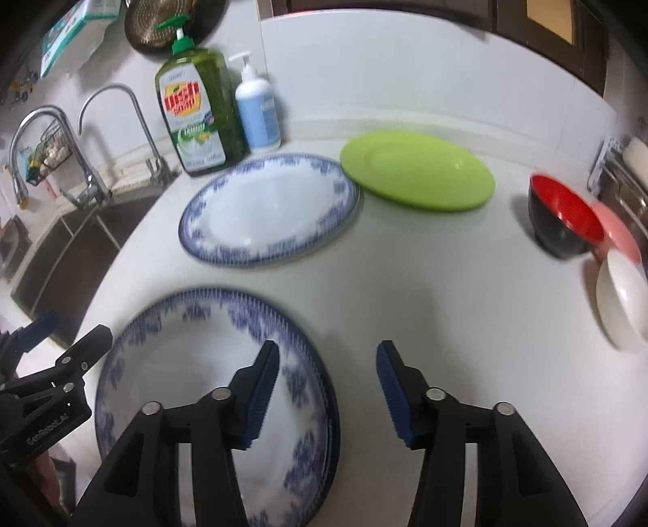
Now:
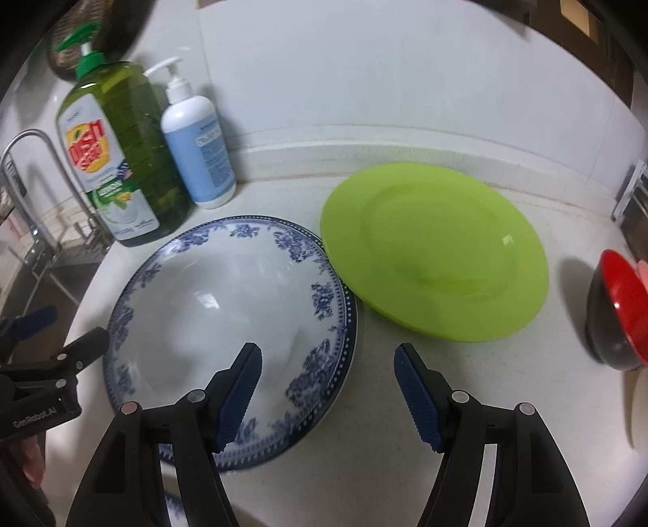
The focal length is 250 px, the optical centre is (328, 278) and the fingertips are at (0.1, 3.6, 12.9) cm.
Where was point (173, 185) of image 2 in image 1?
[238, 135]
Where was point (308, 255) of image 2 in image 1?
[331, 172]
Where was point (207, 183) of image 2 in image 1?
[263, 135]
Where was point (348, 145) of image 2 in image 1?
[358, 119]
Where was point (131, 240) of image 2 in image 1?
[199, 171]
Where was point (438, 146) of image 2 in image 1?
[422, 121]
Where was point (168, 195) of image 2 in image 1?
[234, 141]
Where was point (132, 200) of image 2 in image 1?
[210, 139]
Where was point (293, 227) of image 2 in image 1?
[323, 159]
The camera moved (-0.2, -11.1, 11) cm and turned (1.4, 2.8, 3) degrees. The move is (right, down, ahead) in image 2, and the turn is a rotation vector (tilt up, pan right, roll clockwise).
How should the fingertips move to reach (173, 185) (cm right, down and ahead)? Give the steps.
In image 1: (238, 135)
Lens distortion: too large to triangulate
Depth by eye ≈ 22.2 cm
Right of the camera ≈ -17.1 cm
Down from the camera ≈ -10.2 cm
From the fingertips = (right, down, depth) - fingertips = (-17.1, -10.2, 22.2) - (0.1, 3.6, 12.9) = (-17.2, -13.8, 9.3) cm
Between the fingers? no
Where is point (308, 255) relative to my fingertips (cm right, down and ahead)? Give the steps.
In image 1: (331, 172)
Lens distortion: too large to triangulate
Depth by eye ≈ 19.4 cm
Right of the camera = (x - centre x) · depth / focal length = (308 - 328) · 19.4 / 250 = -1.6 cm
Down from the camera = (y - centre y) · depth / focal length = (255 - 278) · 19.4 / 250 = -1.8 cm
From the fingertips = (right, down, depth) - fingertips = (-1.6, -1.8, 19.4) - (0.1, 3.6, 12.9) = (-1.7, -5.4, 6.5) cm
Between the fingers? no
